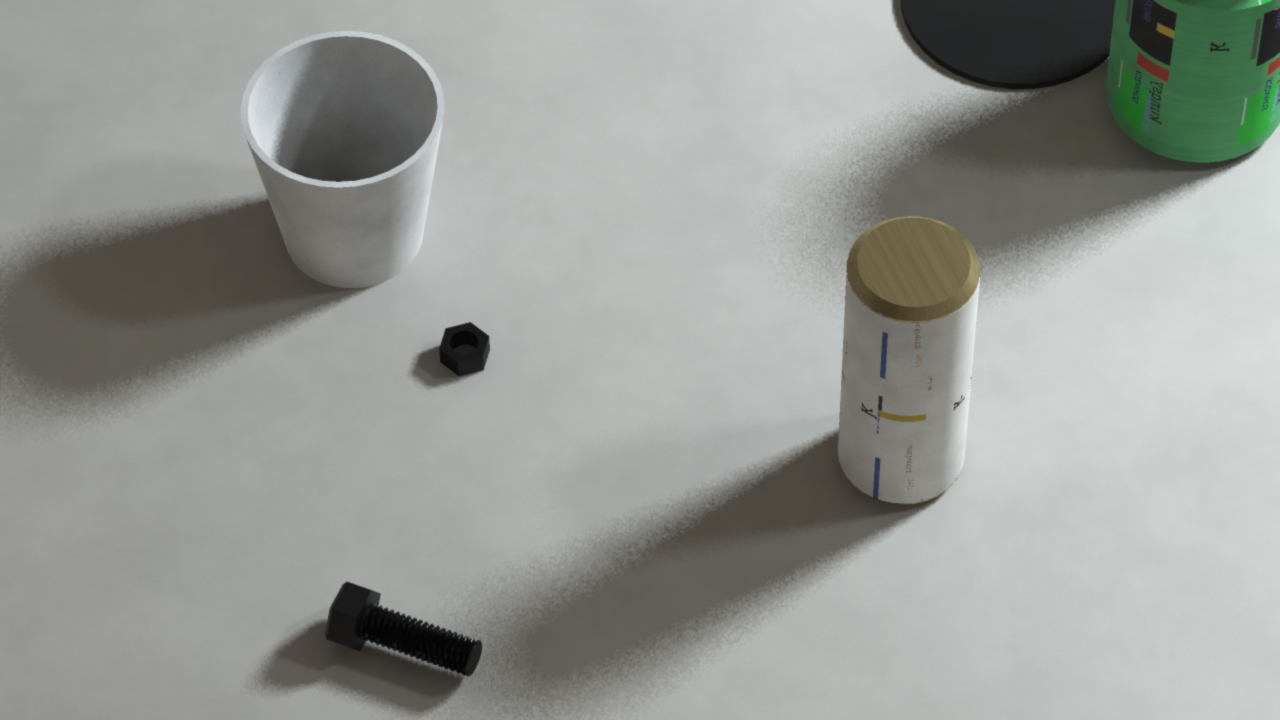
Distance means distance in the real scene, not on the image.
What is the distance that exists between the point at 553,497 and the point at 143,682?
7.43 inches

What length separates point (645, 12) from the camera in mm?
2073

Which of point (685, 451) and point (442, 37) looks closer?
point (685, 451)

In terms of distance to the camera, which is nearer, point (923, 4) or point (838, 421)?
point (838, 421)

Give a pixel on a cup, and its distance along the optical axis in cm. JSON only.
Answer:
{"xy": [343, 135], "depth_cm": 199.2}

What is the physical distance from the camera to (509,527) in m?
1.904

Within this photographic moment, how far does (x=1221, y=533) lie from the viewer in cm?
189.9

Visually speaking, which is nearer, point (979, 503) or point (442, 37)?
point (979, 503)

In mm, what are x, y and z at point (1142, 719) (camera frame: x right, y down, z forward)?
(203, 145, 1845)

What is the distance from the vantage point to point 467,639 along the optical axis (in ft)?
6.069

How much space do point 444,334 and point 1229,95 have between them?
354mm

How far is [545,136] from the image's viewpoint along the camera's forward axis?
6.659 ft

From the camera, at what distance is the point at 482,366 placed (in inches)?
76.76

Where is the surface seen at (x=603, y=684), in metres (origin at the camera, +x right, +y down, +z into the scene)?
(-0.015, 0.132, 1.857)

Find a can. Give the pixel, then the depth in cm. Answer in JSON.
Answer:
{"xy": [907, 359], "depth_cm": 182.4}

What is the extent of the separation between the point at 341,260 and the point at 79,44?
0.191m

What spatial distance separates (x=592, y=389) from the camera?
1946mm

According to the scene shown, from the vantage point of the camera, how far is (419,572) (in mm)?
1890

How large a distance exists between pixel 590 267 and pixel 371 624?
0.216 metres
